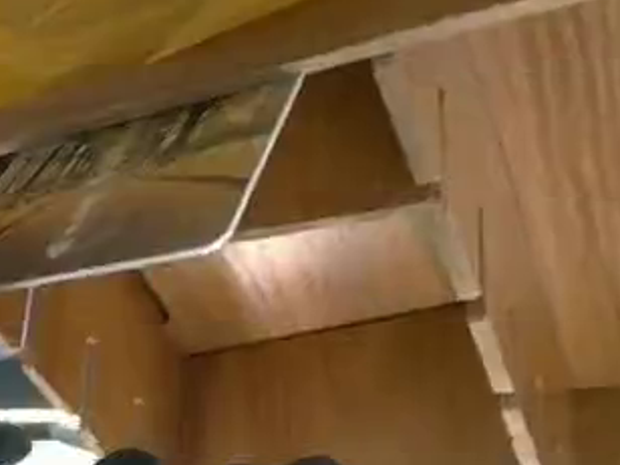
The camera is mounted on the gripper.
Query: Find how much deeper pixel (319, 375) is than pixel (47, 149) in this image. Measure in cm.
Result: 8.8 centimeters
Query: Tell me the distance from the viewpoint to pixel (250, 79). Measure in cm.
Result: 12.7 centimeters
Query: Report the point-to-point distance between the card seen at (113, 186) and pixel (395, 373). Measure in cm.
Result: 11.9 centimeters
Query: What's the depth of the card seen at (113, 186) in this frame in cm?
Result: 12.0 centimeters
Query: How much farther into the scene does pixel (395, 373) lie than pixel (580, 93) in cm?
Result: 4.3 centimeters
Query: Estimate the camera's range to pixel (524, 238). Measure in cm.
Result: 20.1 centimeters
